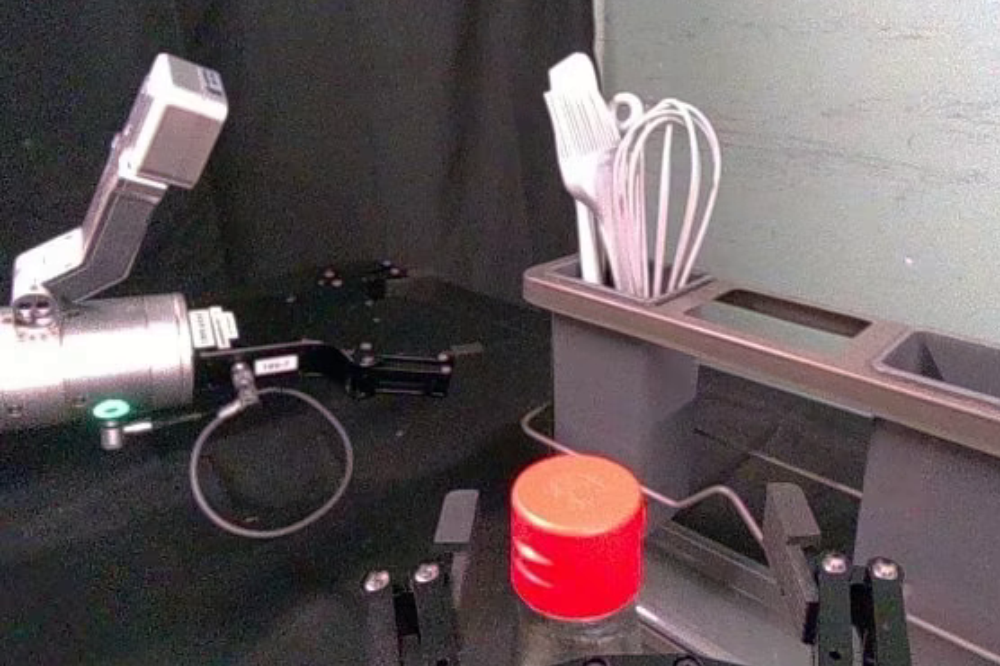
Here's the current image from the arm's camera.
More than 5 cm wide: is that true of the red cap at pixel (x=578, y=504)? no
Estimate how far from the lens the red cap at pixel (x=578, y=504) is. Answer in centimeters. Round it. I'd say 15 cm.
